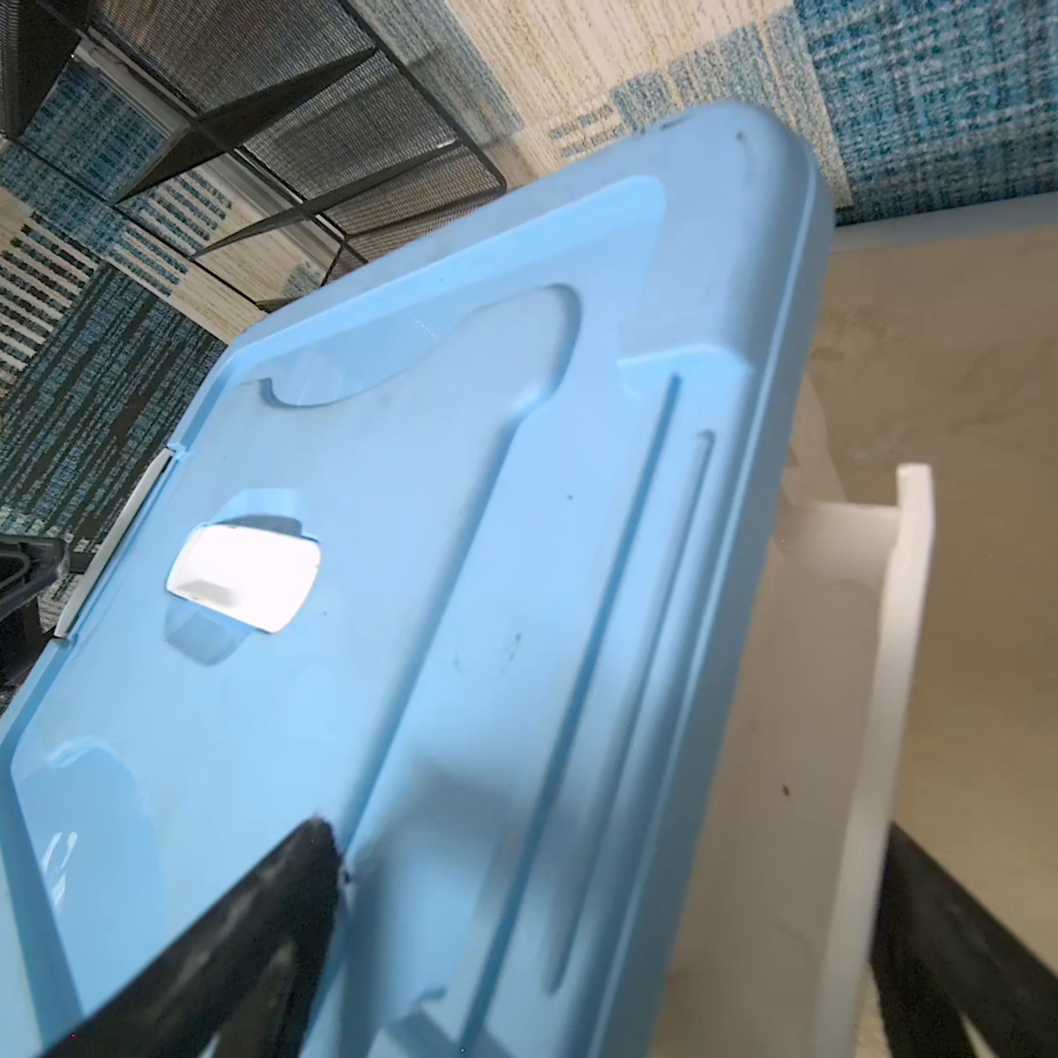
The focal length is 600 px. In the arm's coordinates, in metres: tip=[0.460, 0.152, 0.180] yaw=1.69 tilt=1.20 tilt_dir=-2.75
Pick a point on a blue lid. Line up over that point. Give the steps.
Blue lid: at (510, 416)
Going straight down, the gripper lands at: (591, 862)
Gap right in the picture ≈ -0.006 m
Gap up in the picture ≈ 0.078 m
Picture right, in the arm's axes = (cos(yaw), sin(yaw)) = (cos(1.69), sin(1.69)) = (-0.119, 0.993)
Picture up, in the arm's axes = (-sin(yaw), cos(yaw)) = (-0.993, -0.119)
Move = gap right × picture right + gap up × picture up = -0.006 × (-0.119, 0.993) + 0.078 × (-0.993, -0.119) = (-0.077, -0.015) m
New position = tip + move = (0.460, 0.152) + (-0.077, -0.015) = (0.383, 0.137) m
Distance to move = √((-0.077)² + (-0.015)²) = 0.078 m
Lined up before the move (within 0.02 m)? 0.078 ≥ 0.02, so no
